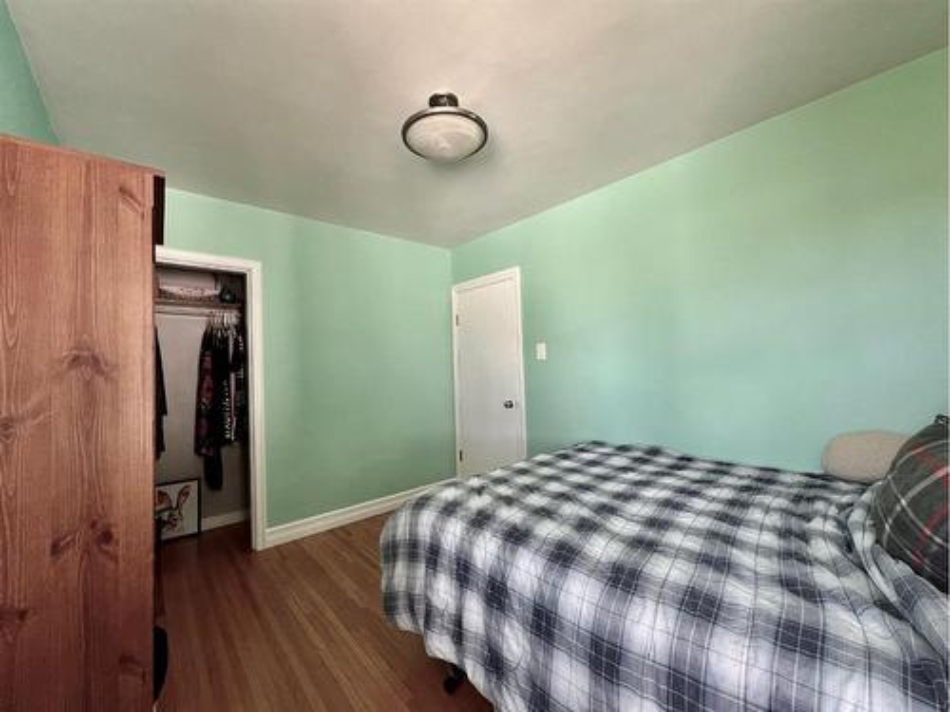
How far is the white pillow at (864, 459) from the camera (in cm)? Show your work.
Endpoints: (821, 469), (908, 435)
Physical size ≈ 37.1 cm
Size in pixels = √((908 − 821)² + (469 − 435)²) = 93 px
Focal length ≈ 370 px
Depth = focal length × physical size ÷ size in pixels = 370 × 37.1 ÷ 93 = 147.6 cm
